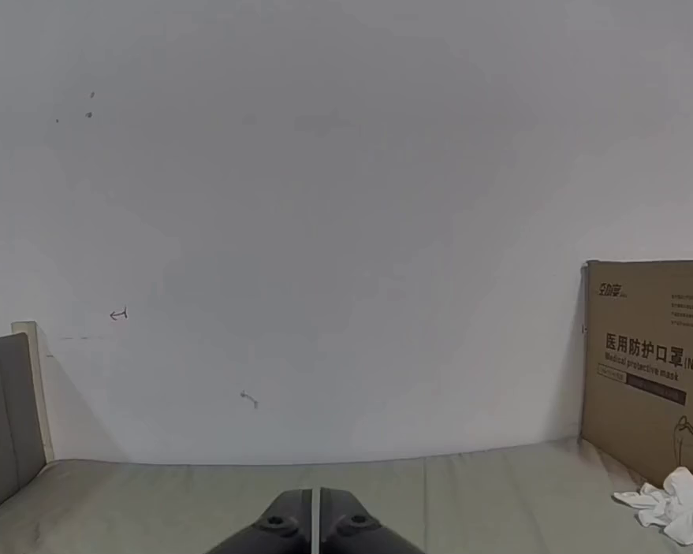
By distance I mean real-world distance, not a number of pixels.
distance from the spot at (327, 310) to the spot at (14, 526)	34.3 inches
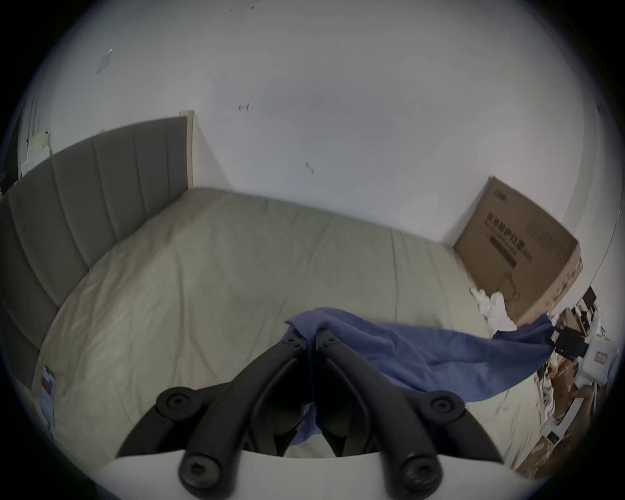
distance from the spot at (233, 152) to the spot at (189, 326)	29.0 inches
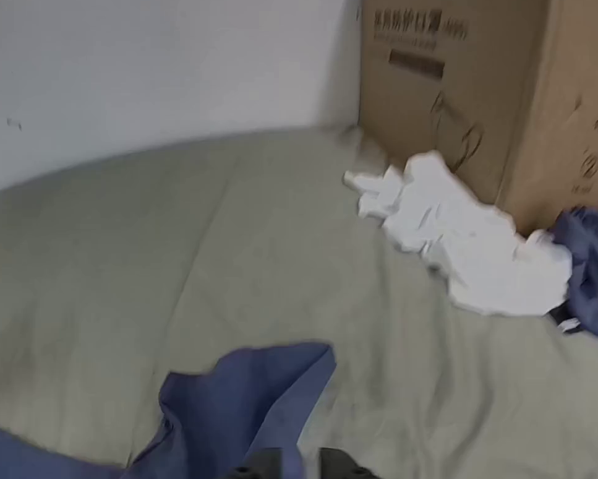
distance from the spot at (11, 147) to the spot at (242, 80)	26.1 inches
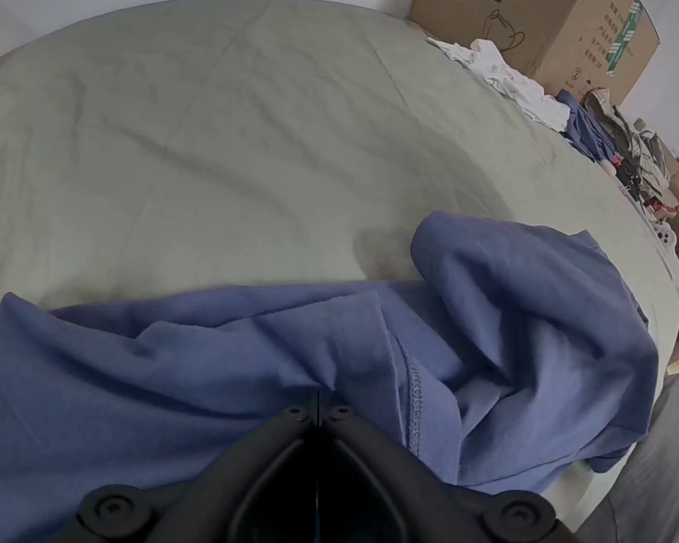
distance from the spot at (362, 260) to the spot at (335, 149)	4.0 inches
